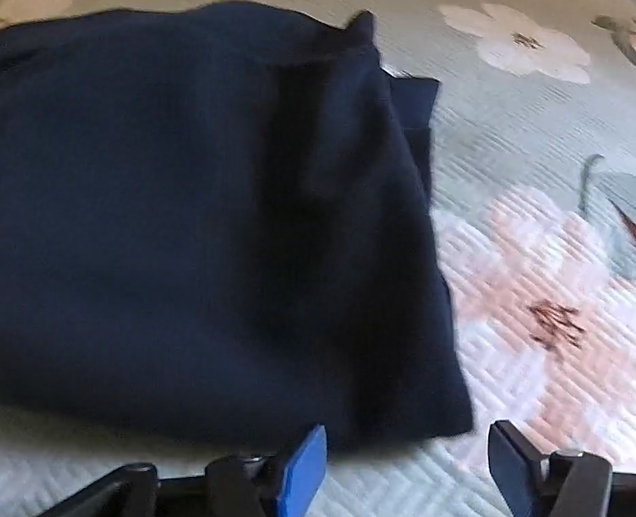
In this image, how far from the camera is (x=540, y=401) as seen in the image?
22.3cm

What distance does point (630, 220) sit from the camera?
32.6cm

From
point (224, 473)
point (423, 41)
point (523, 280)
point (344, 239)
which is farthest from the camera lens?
point (423, 41)

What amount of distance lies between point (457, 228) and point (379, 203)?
74mm

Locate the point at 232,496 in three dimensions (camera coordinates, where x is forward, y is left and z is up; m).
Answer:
(0.077, 0.016, -0.039)

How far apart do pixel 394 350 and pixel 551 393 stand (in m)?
0.091

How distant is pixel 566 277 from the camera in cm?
27.9

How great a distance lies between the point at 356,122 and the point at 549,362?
0.551 feet

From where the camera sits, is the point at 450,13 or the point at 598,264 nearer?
the point at 598,264

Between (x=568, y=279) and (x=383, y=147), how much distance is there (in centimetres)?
13.8

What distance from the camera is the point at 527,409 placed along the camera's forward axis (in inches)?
8.63

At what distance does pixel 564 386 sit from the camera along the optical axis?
0.753 ft

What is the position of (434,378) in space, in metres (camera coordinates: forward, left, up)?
(0.204, -0.049, -0.051)

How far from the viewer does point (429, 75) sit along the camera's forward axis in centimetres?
41.8

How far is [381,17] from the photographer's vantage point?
49.0cm

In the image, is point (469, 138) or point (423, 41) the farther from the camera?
point (423, 41)

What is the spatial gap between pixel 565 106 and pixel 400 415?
0.367m

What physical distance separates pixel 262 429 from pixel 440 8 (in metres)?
0.528

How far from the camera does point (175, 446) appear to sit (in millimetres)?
187

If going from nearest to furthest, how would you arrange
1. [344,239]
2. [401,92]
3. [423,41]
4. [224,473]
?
[224,473]
[344,239]
[401,92]
[423,41]

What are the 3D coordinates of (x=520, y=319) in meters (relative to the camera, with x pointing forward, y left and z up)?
(0.254, -0.108, -0.032)

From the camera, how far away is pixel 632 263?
0.296 meters

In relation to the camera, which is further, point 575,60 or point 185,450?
point 575,60
